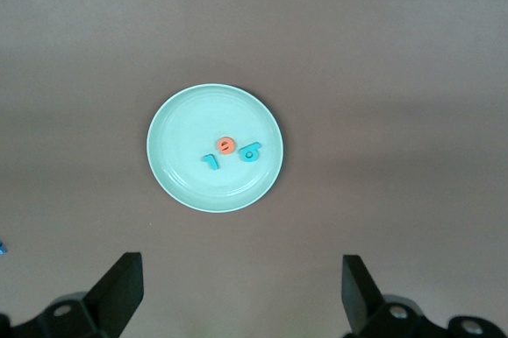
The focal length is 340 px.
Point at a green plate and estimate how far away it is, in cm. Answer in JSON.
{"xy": [174, 158], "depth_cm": 51.8}
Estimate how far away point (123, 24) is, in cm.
47.0
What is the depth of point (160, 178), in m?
0.511
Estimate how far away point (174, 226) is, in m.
0.562
